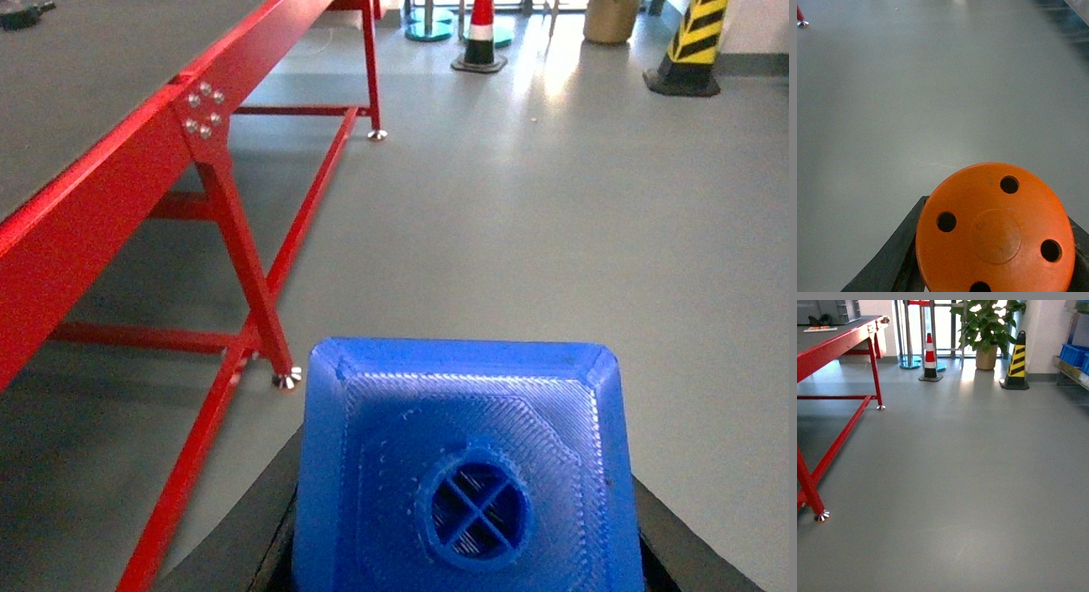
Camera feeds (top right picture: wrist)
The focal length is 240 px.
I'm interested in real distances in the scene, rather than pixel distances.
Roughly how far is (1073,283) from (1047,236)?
21 mm

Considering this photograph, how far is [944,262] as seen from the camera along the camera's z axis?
66 mm

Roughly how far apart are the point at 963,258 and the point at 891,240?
0.021 metres

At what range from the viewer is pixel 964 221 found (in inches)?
2.73

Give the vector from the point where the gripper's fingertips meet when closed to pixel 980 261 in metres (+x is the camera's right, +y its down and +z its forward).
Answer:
(-0.005, 0.006, -0.035)

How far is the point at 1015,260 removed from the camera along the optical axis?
64 millimetres

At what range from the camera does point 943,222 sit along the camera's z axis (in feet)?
0.234

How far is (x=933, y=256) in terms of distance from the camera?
6.6cm

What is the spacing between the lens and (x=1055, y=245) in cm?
7.6

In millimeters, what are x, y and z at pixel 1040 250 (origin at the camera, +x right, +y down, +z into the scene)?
(27, 29, 65)

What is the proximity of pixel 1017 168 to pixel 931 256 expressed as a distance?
0.036 metres

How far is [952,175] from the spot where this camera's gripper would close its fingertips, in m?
0.032

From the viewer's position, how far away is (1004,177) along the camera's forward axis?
73mm

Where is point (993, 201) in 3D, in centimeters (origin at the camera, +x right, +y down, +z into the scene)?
(1.5, 1.6, 7.0)

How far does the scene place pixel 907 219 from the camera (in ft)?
0.239

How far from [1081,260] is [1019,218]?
2.4 cm

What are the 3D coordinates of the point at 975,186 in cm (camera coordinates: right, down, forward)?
(1.0, 1.2, 7.2)

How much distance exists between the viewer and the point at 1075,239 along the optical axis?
0.074 m

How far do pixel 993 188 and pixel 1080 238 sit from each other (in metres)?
0.034

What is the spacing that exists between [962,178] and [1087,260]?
0.145ft
